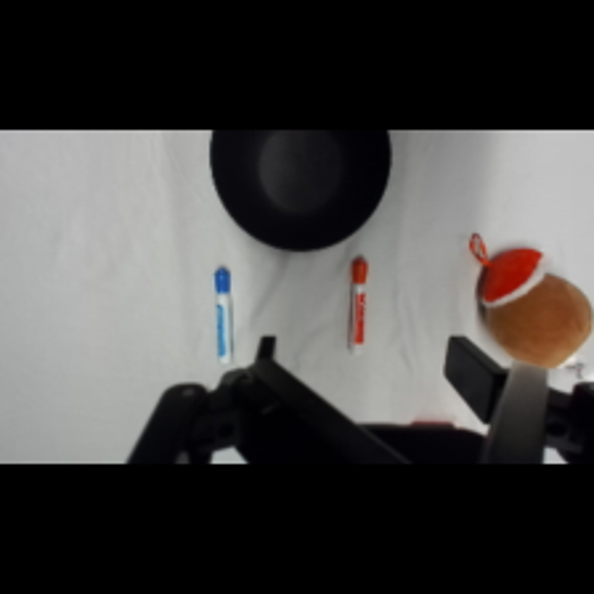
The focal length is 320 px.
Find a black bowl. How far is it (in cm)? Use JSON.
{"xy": [298, 189], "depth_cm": 36.9}
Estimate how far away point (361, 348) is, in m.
0.406
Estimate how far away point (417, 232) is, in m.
0.385
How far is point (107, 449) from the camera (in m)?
0.460
